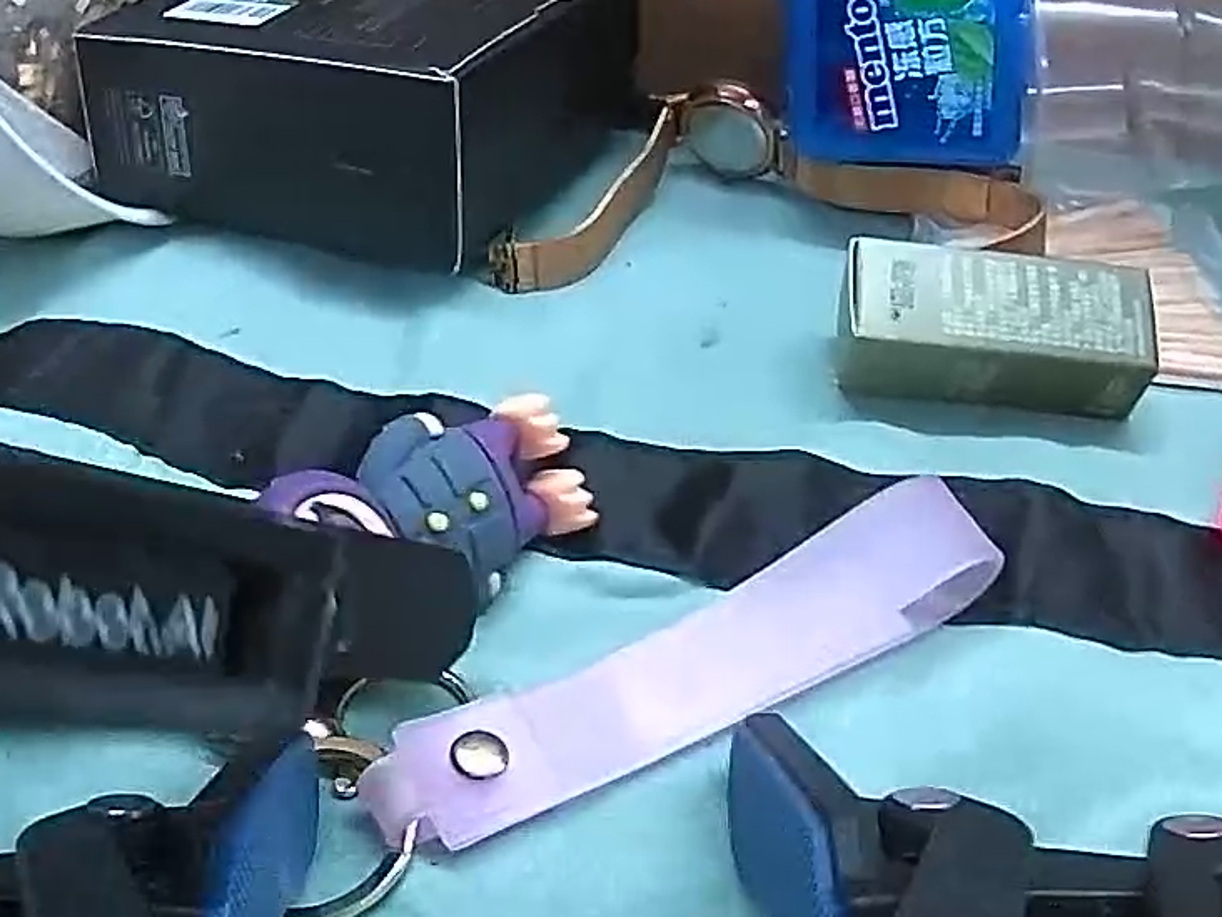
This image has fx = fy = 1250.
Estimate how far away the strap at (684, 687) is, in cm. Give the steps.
Real size ≈ 1.8 cm
Edge pixels: (657, 631), (709, 738)
Size in pixels = sqrt((709 - 657)^2 + (738 - 631)^2) = 119 px
Depth = focal length * real size / size in pixels = 1250 * 1.8 / 119 = 18.9 cm
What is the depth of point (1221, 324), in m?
0.253
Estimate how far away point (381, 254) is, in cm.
26.4
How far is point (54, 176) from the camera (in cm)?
24.9
